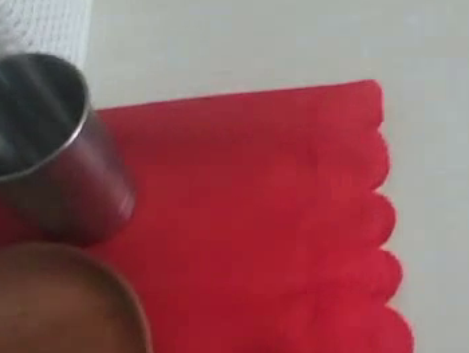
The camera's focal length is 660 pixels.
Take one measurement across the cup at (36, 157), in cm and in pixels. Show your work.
Actual size ≈ 6.7 cm
Endpoints: (9, 203), (84, 79)
Size in the image = √((84 - 9)² + (203 - 79)²) = 145 px
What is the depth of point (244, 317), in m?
0.323
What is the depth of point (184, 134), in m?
0.377
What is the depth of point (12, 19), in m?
0.345
